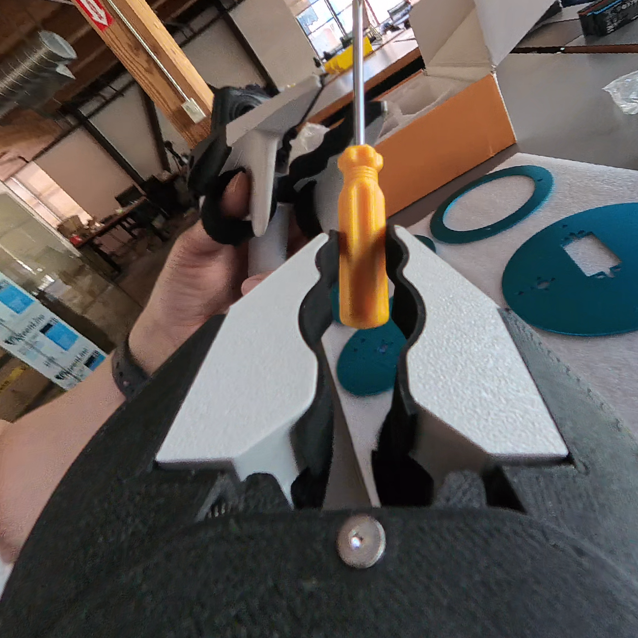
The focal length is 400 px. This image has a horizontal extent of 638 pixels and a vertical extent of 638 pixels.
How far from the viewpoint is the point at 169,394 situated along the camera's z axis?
81mm

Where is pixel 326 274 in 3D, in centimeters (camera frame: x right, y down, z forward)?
(0.4, -1.5, 12.4)

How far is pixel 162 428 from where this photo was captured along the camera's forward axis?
76mm

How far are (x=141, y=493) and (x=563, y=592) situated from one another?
5.8 cm

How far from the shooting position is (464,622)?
0.047 meters

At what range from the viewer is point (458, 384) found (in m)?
0.076

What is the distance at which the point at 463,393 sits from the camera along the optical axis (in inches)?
2.90

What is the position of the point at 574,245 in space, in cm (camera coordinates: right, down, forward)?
(17.7, -5.2, 24.6)

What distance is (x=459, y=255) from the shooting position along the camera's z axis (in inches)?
12.60

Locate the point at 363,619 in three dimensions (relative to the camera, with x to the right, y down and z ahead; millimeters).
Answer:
(6, 32, 49)

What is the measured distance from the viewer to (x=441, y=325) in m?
0.088

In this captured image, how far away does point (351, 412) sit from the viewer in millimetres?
274

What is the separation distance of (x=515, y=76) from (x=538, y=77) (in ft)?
0.245

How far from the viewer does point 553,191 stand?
0.985ft
